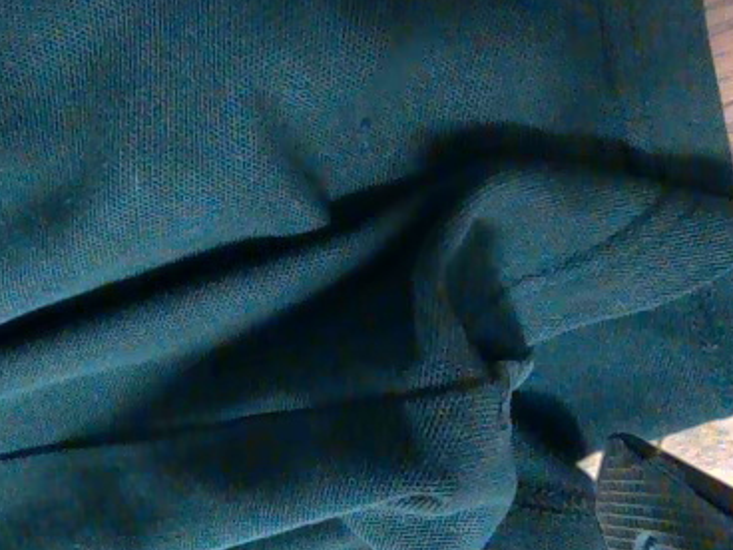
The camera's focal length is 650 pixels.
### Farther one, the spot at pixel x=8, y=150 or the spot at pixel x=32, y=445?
The spot at pixel x=32, y=445 is deeper.

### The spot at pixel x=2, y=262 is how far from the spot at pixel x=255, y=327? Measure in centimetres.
I get 5.5 cm.

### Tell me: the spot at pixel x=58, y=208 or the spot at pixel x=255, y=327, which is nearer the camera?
It's the spot at pixel x=58, y=208.

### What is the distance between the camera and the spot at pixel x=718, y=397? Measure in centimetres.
Around 16.9 cm.

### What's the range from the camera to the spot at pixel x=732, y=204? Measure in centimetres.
14.3 cm from the camera.

